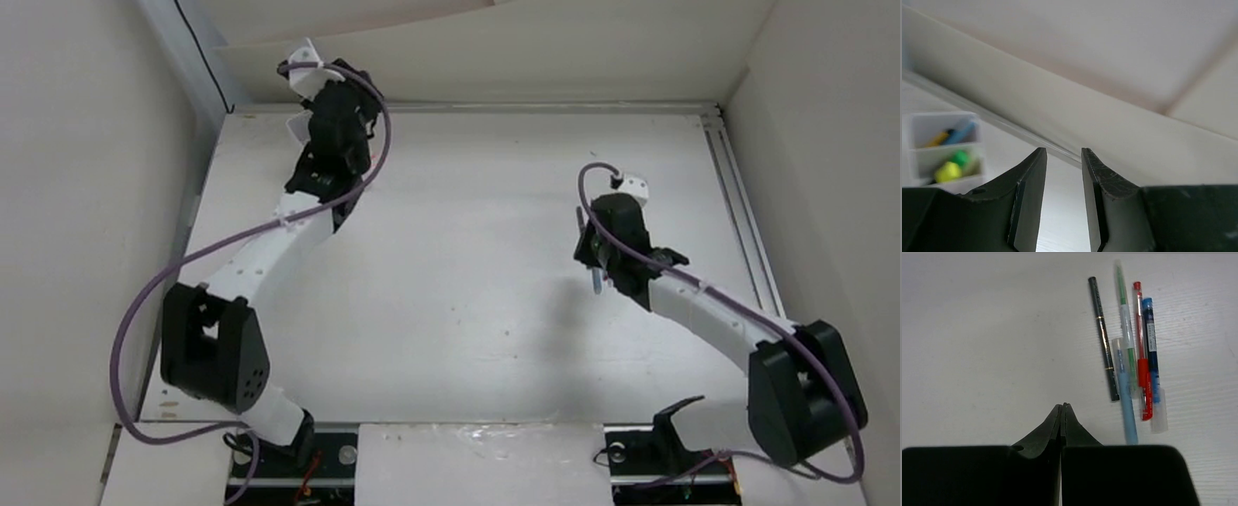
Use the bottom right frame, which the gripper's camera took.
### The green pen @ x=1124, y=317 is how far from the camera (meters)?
0.224 meters.

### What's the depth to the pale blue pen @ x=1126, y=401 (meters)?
0.219 meters.

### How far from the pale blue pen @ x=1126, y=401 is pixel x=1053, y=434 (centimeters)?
14.5 centimeters.

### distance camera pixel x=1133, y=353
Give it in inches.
8.7 inches.

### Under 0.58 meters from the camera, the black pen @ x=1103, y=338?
Yes.

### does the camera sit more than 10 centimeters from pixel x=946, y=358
Yes.

